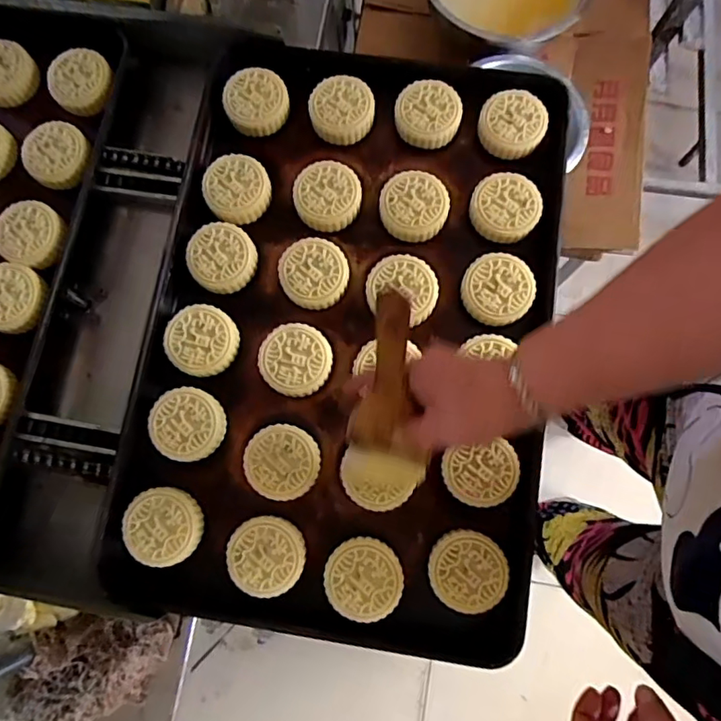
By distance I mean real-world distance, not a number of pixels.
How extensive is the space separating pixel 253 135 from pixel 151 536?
1.440 ft

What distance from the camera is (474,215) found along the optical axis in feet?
1.832

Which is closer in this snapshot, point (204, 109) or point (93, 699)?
point (93, 699)

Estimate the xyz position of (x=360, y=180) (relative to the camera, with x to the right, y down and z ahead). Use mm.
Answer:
(0, -200, 597)

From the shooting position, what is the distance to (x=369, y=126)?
1.948ft

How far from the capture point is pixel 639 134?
0.758 meters

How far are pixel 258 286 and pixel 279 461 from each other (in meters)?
0.190

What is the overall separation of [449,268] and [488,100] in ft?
0.635

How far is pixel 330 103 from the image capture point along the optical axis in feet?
1.929

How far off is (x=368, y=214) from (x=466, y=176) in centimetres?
11.4

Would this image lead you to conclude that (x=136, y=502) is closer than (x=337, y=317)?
Yes

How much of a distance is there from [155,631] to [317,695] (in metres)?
0.756

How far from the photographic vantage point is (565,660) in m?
1.117

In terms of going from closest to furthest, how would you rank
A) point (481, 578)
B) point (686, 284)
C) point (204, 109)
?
point (686, 284)
point (481, 578)
point (204, 109)

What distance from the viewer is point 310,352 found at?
0.533 m

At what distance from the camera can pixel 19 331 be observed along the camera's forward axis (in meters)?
0.563

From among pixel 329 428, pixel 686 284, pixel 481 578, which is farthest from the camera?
pixel 329 428

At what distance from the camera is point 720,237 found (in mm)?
301

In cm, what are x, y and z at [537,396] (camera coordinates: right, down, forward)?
(12.4, 2.5, 37.5)

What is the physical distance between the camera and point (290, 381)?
52.6 cm

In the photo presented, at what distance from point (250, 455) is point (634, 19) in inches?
32.48

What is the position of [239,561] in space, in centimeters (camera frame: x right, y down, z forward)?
(-11.1, 18.4, 49.2)

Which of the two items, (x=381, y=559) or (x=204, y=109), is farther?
(x=204, y=109)
